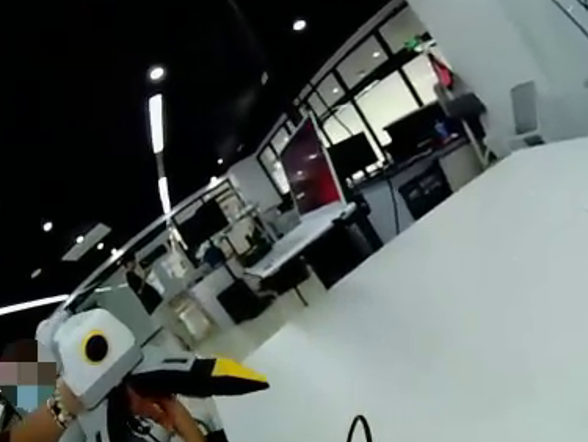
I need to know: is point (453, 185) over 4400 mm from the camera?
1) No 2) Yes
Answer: 1
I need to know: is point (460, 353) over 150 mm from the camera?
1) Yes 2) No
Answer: 1
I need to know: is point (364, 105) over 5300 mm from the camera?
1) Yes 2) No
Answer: 2
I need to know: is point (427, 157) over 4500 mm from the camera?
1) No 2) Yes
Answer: 1
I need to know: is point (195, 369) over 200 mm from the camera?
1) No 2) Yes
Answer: 2
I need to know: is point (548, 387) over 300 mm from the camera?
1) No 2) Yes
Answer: 1
